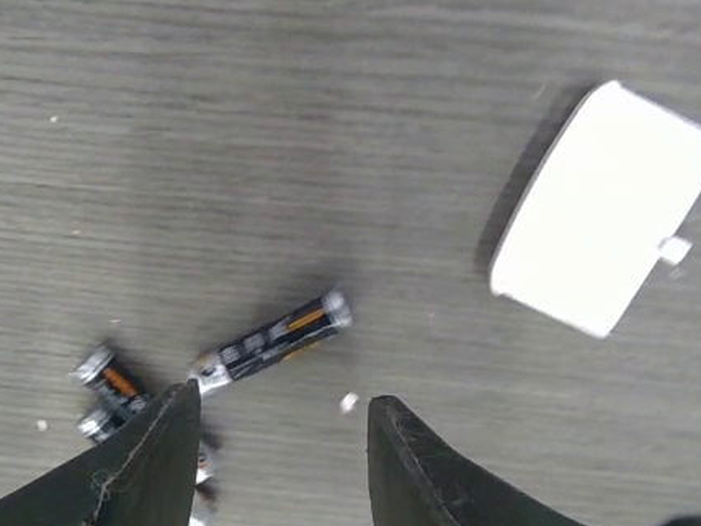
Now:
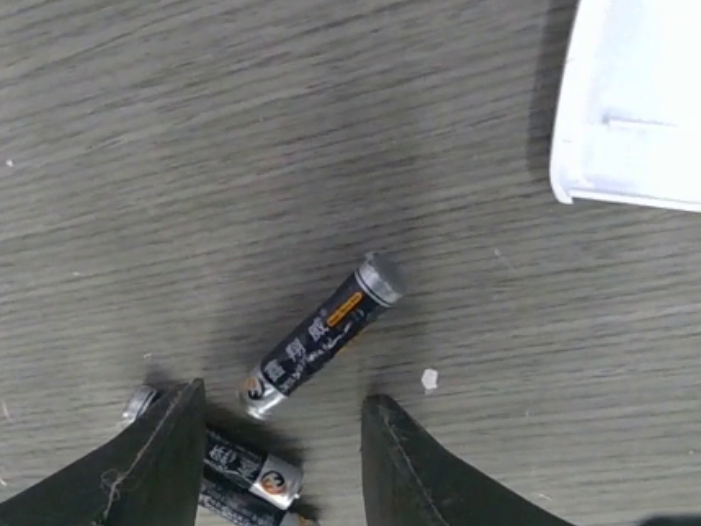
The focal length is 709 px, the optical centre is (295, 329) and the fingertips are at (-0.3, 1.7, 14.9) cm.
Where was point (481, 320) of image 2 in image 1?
[402, 365]
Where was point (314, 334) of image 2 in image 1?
[274, 334]
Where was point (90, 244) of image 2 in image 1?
[101, 211]
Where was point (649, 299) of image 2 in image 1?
[525, 381]
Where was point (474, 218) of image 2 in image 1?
[423, 285]
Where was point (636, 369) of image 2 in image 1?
[502, 432]
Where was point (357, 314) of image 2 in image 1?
[315, 327]
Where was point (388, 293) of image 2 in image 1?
[345, 317]
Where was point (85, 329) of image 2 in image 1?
[64, 282]
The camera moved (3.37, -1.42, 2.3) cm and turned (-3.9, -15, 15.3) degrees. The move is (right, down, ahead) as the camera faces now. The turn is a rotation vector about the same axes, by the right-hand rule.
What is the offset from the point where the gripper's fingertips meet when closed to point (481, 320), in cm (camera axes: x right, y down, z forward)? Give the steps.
Same point in image 1: (402, 365)
Lens distortion: small
Without the rotation = (402, 365) rotated by (3.9, 15, -15.3) degrees = (602, 260)
Parallax in x = 602 - 481 = 121 px
Pixels from centre = 602 - 295 = 307 px
Depth = (focal length * move right - pixels from centre * move ahead) / parallax = (709 * 3.37 - 307 * 2.3) / 121 = (2389.33 - 706.1) / 121 = 1683.23 / 121 = 13.9 cm
Right of the camera = (x - centre x) * depth / focal length = (481 - 295) * 13.9 / 709 = 3.6 cm
Down from the camera = (y - centre y) * depth / focal length = (320 - 329) * 13.9 / 709 = -0.2 cm
Offset = (right, down, depth) - fingertips = (3.6, -0.2, 13.9) - (-0.3, 1.7, 14.9) = (3.9, -1.9, -1.0) cm
Would closing now pinch that exact spot? no
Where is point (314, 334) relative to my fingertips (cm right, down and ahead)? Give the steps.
Same point in image 1: (274, 334)
Lens distortion: small
Without the rotation = (274, 334) rotated by (3.9, 15, -15.3) degrees = (456, 266)
Parallax in x = 456 - 314 = 142 px
Pixels from centre = 456 - 295 = 161 px
Depth = (focal length * move right - pixels from centre * move ahead) / parallax = (709 * 3.37 - 161 * 2.3) / 142 = (2389.33 - 370.3) / 142 = 2019.03 / 142 = 14.2 cm
Right of the camera = (x - centre x) * depth / focal length = (314 - 295) * 14.2 / 709 = 0.4 cm
Down from the camera = (y - centre y) * depth / focal length = (334 - 329) * 14.2 / 709 = 0.1 cm
Offset = (right, down, depth) - fingertips = (0.4, 0.1, 14.2) - (-0.3, 1.7, 14.9) = (0.7, -1.6, -0.7) cm
Would closing now pinch that exact spot? maybe
